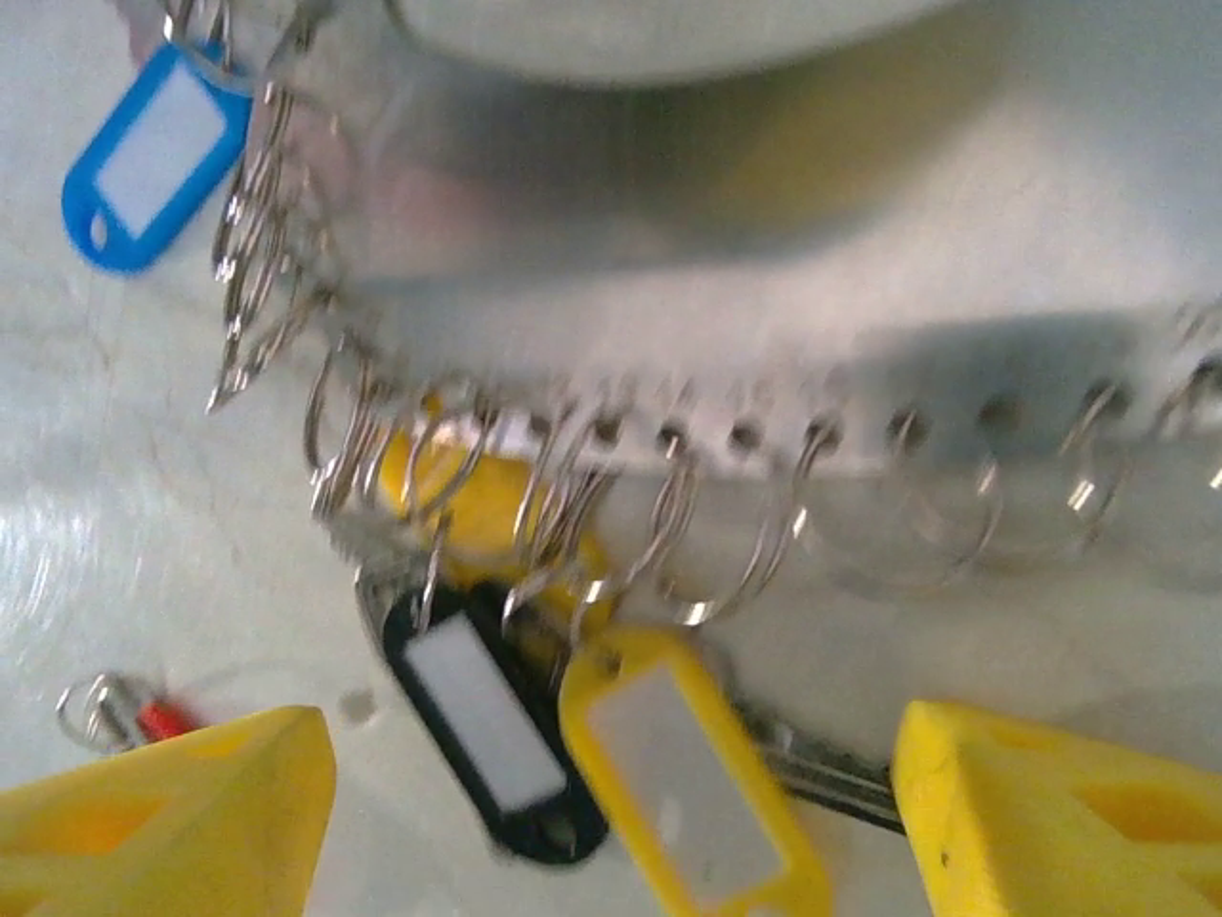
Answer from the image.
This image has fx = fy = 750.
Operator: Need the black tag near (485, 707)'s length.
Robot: 44 mm
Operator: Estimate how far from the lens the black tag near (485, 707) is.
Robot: 116 mm
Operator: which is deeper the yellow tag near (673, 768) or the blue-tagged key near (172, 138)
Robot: the blue-tagged key
